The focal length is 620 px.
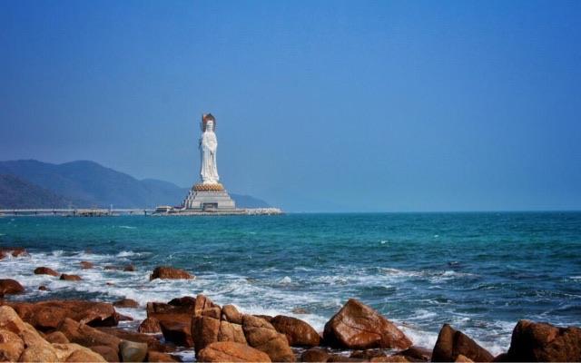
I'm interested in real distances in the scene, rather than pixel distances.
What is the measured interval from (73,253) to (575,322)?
34.8 metres

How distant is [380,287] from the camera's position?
75.3 feet

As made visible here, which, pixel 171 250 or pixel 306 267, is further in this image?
pixel 171 250

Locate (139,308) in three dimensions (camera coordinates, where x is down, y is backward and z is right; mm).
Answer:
(3828, -18797, -4569)

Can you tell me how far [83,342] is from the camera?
39.8 feet

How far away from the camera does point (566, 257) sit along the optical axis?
35.5 metres

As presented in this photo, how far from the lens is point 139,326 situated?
1522 cm

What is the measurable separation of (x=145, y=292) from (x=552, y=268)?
19487mm

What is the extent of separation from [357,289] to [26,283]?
1321 centimetres

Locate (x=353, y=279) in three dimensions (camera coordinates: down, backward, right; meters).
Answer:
(4.02, -25.39, 2.58)

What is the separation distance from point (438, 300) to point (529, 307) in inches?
106

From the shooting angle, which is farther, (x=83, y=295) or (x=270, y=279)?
(x=270, y=279)

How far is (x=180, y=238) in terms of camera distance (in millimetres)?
60844

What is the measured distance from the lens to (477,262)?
32906 millimetres

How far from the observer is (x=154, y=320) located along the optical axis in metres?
15.0

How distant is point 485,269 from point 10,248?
111 ft

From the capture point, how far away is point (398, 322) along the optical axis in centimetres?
1617

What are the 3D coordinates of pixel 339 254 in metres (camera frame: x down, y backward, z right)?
(4.62, -39.34, 3.13)

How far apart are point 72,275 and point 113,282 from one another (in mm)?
1938

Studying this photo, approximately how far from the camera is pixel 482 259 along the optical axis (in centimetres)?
3506

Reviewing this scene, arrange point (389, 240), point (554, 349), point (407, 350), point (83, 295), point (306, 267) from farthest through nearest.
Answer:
1. point (389, 240)
2. point (306, 267)
3. point (83, 295)
4. point (407, 350)
5. point (554, 349)

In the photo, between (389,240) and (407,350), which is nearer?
(407,350)

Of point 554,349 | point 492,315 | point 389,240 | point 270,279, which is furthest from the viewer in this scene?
point 389,240
